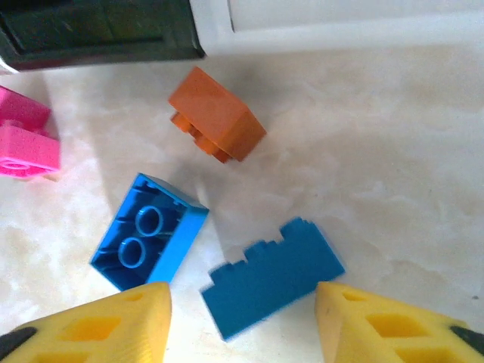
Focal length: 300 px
What's the camera's distance to the orange lego at (225, 130) in centimetres? Round it. Just the number. 11
Does the orange lego at (225, 130) measure wider than 1.2 cm across? Yes.
Could you tell me how long the orange lego at (225, 130) is in the real world in centimetres? Round it. Just the number. 4
What's the z-distance of the small blue plastic brick at (156, 223) from the camera in centimetres? Round it. Just the number. 13
